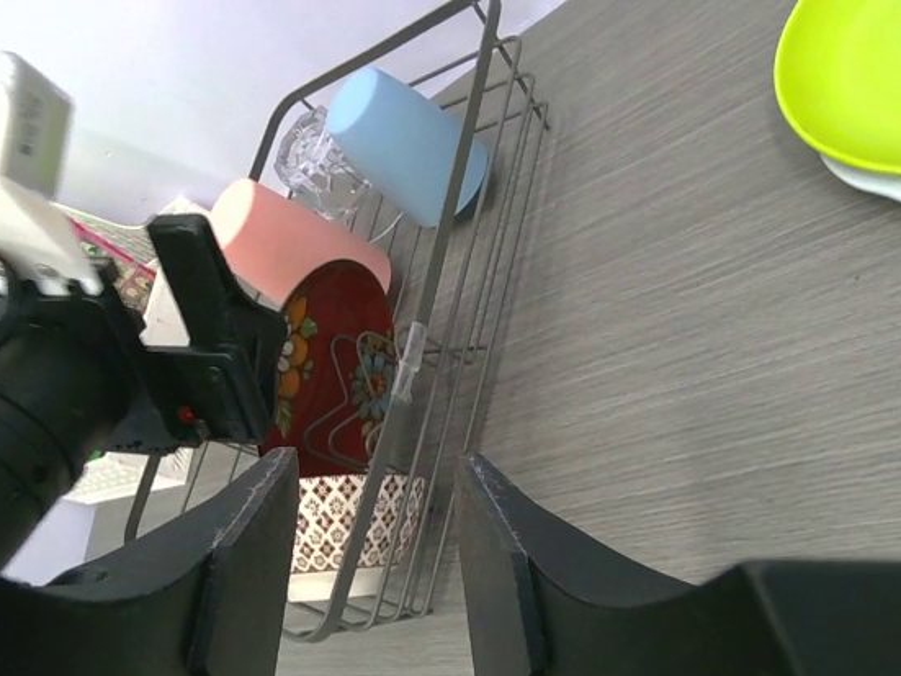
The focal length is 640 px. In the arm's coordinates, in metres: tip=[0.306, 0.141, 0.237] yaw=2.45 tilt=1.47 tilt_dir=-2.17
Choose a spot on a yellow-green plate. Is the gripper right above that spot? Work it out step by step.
Yellow-green plate: at (842, 48)
Spot straight below the gripper: (725, 621)
Error right in the picture ≈ 0.135 m
Error up in the picture ≈ 0.248 m
Picture right, in the arm's axes = (cos(yaw), sin(yaw)) = (cos(2.45), sin(2.45)) = (-0.770, 0.638)
Picture up, in the arm's axes = (-sin(yaw), cos(yaw)) = (-0.638, -0.770)
Move = error right × picture right + error up × picture up = 0.135 × (-0.770, 0.638) + 0.248 × (-0.638, -0.770) = (-0.262, -0.105) m
Goal = tip + move = (0.306, 0.141) + (-0.262, -0.105) = (0.044, 0.036) m
Distance to move = √((-0.262)² + (-0.105)²) = 0.282 m
Lined up (within 0.02 m)? 0.282 ≥ 0.02, so no
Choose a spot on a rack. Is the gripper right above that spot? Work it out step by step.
Rack: at (445, 339)
Spot straight below the gripper: (725, 621)
Error right in the picture ≈ -0.133 m
Error up in the picture ≈ 0.214 m
Picture right, in the arm's axes = (cos(yaw), sin(yaw)) = (cos(2.45), sin(2.45)) = (-0.770, 0.638)
Picture up, in the arm's axes = (-sin(yaw), cos(yaw)) = (-0.638, -0.770)
Move = error right × picture right + error up × picture up = -0.133 × (-0.770, 0.638) + 0.214 × (-0.638, -0.770) = (-0.034, -0.250) m
Goal = tip + move = (0.306, 0.141) + (-0.034, -0.250) = (0.272, -0.109) m
Distance to move = √((-0.034)² + (-0.250)²) = 0.252 m
Lined up (within 0.02 m)? 0.252 ≥ 0.02, so no
